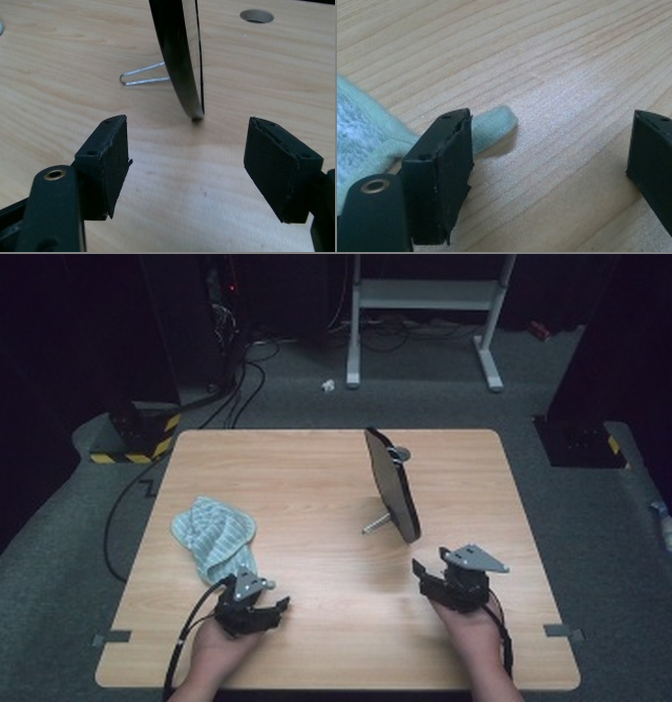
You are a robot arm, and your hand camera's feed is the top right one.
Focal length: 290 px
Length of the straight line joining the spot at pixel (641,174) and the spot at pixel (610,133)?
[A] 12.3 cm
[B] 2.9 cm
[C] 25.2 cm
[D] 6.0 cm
[B] 2.9 cm
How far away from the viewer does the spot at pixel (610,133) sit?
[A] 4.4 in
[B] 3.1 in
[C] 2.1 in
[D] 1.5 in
[A] 4.4 in
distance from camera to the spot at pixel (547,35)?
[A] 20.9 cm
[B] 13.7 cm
[B] 13.7 cm
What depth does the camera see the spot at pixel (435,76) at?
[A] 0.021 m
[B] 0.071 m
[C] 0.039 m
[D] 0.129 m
[D] 0.129 m
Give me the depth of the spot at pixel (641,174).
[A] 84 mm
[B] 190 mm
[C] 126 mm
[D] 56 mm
[A] 84 mm
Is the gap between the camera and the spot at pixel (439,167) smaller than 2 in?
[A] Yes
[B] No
[B] No
